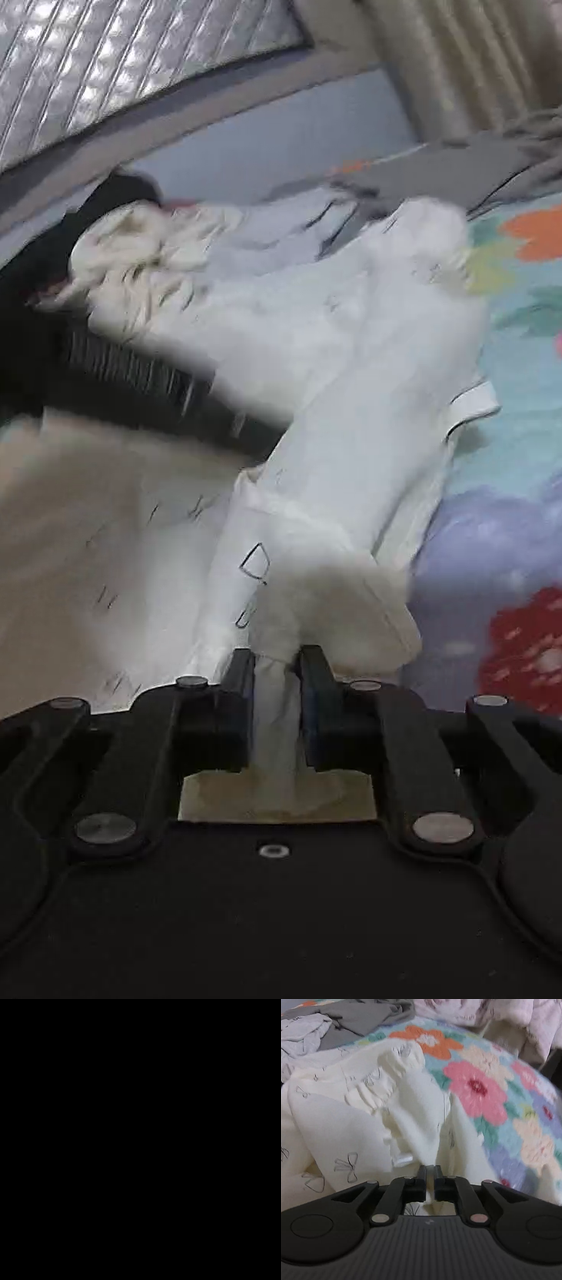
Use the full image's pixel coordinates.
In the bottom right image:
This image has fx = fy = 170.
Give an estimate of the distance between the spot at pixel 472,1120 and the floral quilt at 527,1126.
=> 15.1 cm
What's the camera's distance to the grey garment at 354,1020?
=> 30.3 cm
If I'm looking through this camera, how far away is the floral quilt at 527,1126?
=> 31.0 cm
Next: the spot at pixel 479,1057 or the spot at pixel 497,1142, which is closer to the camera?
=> the spot at pixel 497,1142
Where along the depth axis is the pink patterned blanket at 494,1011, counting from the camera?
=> 42.5 cm
